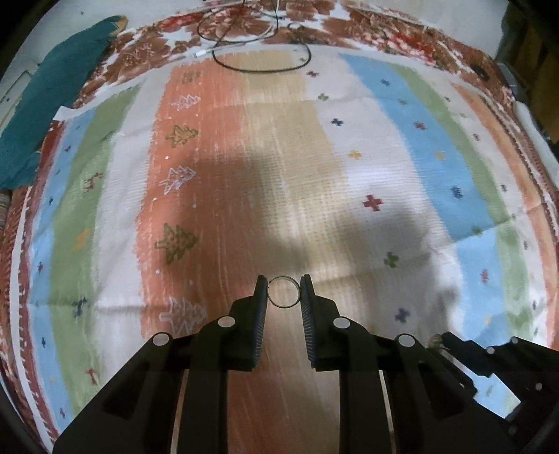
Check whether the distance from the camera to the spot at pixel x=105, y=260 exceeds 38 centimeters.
nope

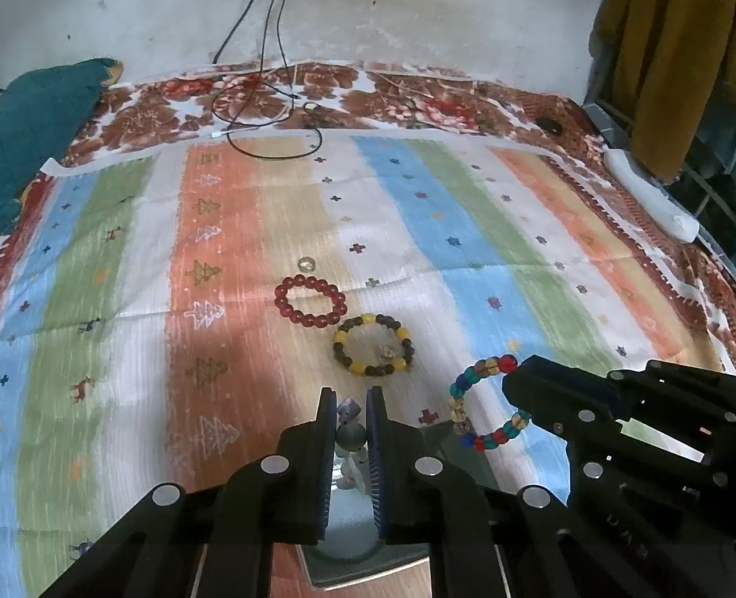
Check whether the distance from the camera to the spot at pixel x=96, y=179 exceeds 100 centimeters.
nope

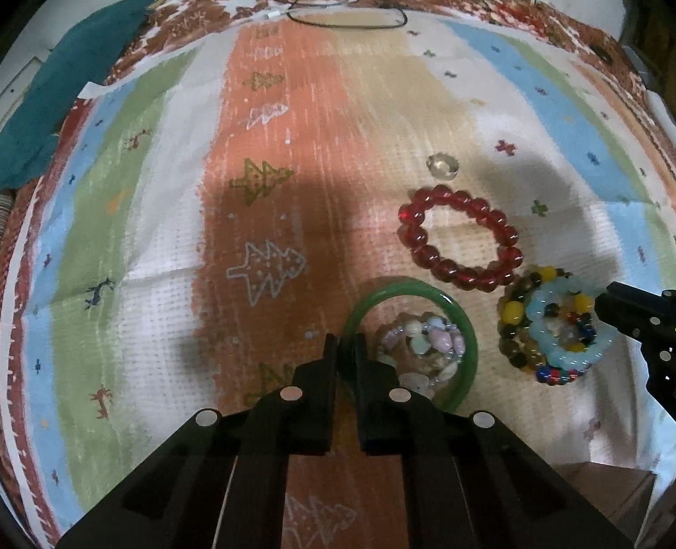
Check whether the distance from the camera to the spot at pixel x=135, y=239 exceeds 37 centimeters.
nope

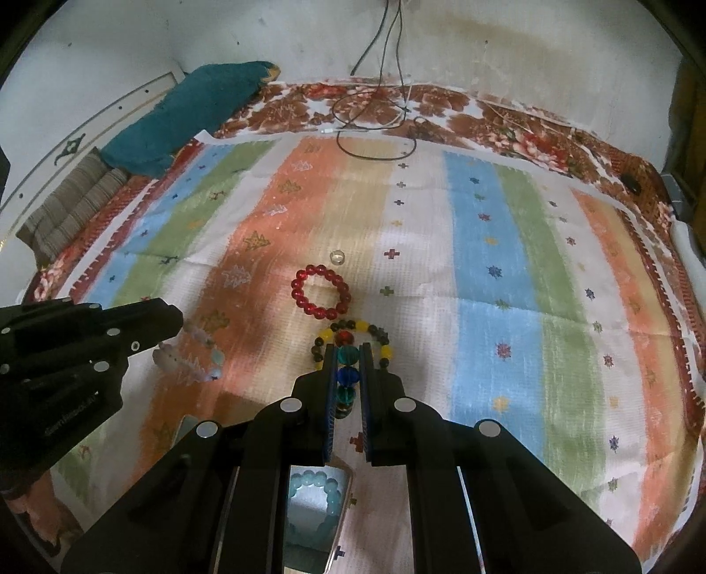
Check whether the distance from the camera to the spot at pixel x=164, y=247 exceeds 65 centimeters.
nope

